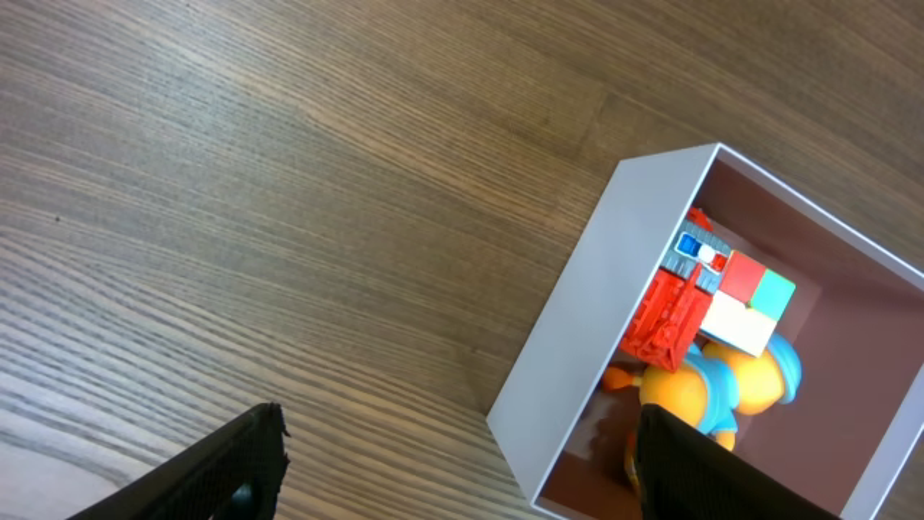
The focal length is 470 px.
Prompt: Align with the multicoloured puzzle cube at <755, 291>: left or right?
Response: right

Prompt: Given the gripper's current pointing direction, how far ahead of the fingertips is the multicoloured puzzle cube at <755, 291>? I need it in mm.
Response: 162

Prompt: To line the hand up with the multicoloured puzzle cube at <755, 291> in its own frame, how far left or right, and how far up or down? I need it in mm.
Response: 169 right, then 61 down

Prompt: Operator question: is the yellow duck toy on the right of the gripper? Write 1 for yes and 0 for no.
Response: 1

